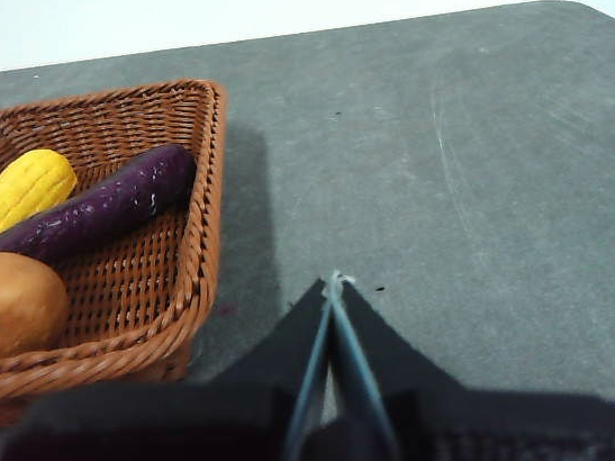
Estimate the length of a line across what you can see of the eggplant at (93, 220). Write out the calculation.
Real size: about 3.1 cm
Edges: (80, 195), (105, 241)
Size in the image = sqrt((105 - 80)^2 + (241 - 195)^2) = 52 px
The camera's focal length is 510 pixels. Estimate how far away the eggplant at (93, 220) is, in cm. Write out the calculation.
Distance = focal length * real size / size in the image = 510 * 3.1 / 52 = 30.4 cm
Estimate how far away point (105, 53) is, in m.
0.69
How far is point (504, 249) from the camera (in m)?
0.31
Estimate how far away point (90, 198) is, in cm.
29.7
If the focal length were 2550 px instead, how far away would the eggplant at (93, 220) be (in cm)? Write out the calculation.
Distance = focal length * real size / size in the image = 2550 * 3.1 / 52 = 152.0 cm
